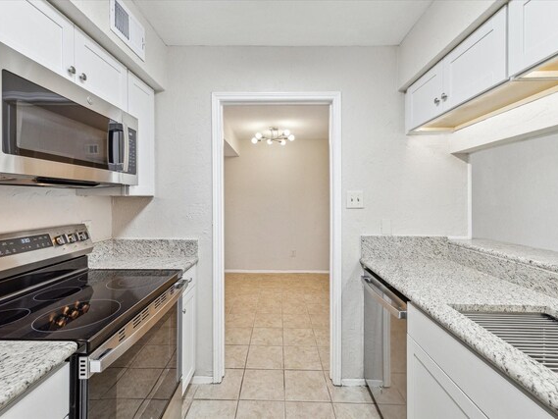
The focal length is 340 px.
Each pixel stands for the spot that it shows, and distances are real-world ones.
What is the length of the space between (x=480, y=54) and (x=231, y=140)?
3824mm

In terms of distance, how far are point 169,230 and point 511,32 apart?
2104 millimetres

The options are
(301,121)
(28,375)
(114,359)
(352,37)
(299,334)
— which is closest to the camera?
(28,375)

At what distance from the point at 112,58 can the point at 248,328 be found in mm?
2576

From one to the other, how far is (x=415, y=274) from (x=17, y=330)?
5.58 feet

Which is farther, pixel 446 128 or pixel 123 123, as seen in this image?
pixel 446 128

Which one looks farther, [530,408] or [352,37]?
[352,37]

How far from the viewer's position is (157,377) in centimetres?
150

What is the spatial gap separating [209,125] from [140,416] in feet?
5.60

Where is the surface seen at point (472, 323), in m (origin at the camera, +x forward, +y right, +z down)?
(1.08, 0.61, 0.36)

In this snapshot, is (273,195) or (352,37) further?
(273,195)

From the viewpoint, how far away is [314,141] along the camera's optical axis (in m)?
5.84

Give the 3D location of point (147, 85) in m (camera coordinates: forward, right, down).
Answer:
(2.17, -0.85, -0.80)

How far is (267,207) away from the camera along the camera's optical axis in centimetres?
585

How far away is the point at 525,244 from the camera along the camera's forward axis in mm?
1779

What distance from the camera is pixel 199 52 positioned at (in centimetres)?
229

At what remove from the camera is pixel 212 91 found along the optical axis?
2.29 meters

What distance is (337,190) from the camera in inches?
90.5

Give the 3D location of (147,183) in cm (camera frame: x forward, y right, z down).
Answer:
(217, -85, -17)

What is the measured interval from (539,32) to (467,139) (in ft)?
3.33

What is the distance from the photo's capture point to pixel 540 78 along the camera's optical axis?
1.26 meters

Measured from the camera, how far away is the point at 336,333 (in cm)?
233

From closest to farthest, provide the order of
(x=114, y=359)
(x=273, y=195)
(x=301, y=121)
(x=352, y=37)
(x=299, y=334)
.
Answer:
(x=114, y=359), (x=352, y=37), (x=299, y=334), (x=301, y=121), (x=273, y=195)
